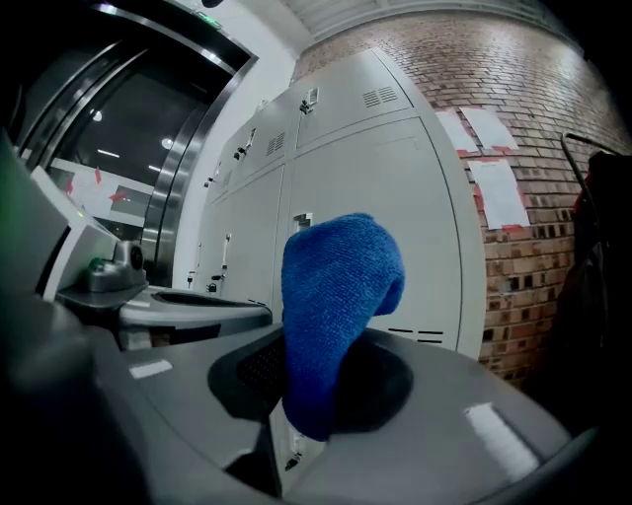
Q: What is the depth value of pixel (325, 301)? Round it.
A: About 6 cm.
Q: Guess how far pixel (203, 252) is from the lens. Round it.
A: About 53 cm.
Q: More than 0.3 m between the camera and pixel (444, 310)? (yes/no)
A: No.
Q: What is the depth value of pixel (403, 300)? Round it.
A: About 16 cm.
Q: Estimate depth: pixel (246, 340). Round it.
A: About 7 cm.
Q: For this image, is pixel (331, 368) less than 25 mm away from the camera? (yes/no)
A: No.
